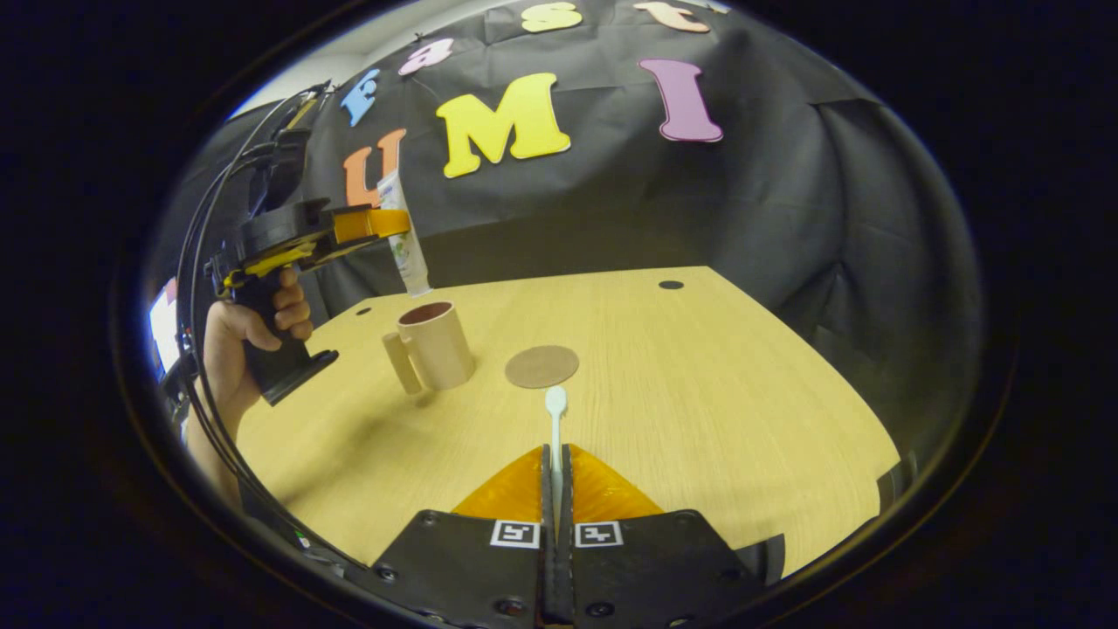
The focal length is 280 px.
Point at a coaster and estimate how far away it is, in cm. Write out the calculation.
Pixel: (541, 365)
Endpoints: (506, 373), (578, 361)
Size in pixels = √((578 − 506)² + (373 − 361)²) = 73 px
Physical size ≈ 8.6 cm
Distance = focal length × physical size / size in pixels = 280 × 8.6 / 73 = 33.0 cm
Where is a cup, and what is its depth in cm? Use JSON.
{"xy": [429, 350], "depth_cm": 27.3}
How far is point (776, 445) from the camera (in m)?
0.148
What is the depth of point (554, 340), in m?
0.382
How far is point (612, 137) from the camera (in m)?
0.493
